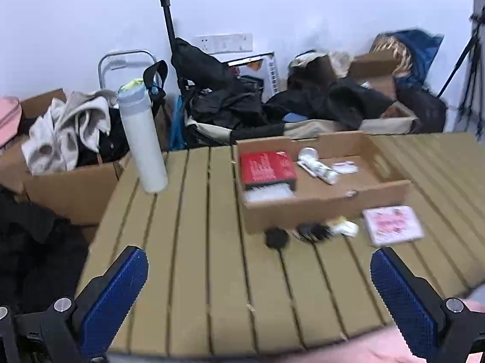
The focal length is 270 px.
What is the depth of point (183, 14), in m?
0.95
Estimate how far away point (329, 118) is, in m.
0.76
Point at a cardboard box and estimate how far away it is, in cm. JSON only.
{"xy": [320, 207], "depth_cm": 43.3}
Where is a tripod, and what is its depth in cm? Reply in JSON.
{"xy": [471, 92], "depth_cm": 105.3}
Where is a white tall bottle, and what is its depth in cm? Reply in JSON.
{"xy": [134, 101], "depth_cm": 43.3}
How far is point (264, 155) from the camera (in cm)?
58.0
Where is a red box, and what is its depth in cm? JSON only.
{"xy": [265, 167], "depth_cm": 54.3}
